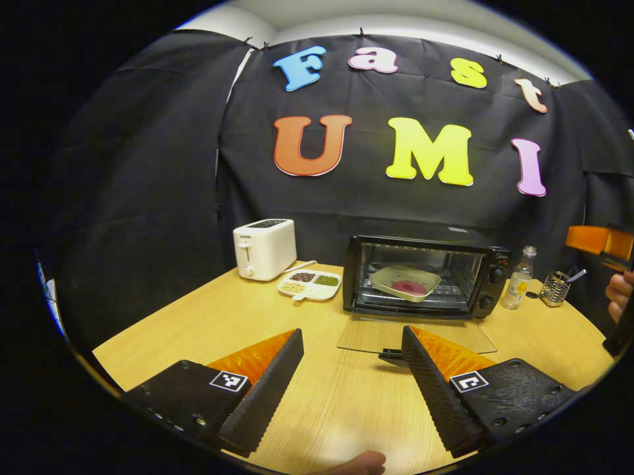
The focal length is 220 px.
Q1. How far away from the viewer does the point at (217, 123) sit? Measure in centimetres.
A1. I'd say 67.9 cm.

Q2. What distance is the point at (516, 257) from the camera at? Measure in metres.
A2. Looks like 0.546 m.

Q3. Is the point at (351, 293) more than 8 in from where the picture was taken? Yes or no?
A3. Yes

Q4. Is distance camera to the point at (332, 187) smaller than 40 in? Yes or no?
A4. Yes

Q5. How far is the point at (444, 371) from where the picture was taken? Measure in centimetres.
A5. I'd estimate 6.8 cm.

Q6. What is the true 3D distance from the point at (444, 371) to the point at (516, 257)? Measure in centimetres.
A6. They're about 85.5 cm apart.

